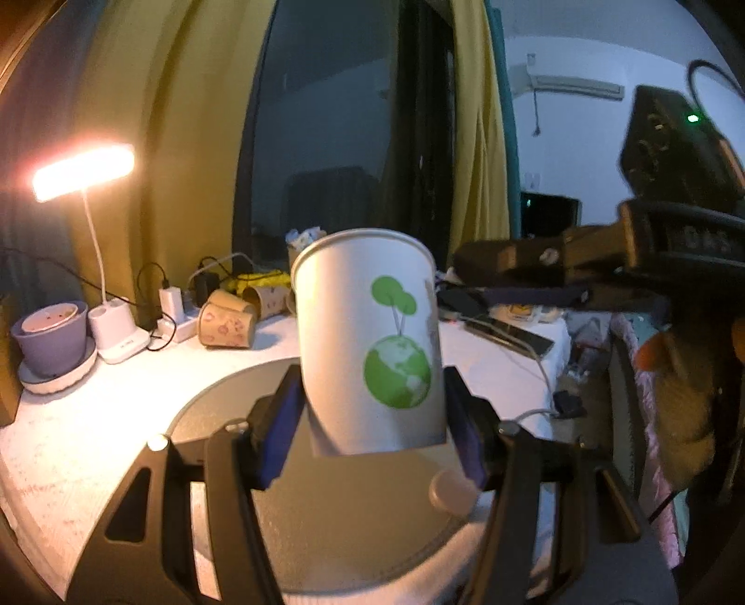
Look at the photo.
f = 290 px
the white paper cup seen at (371, 360) span across: 5.3 cm
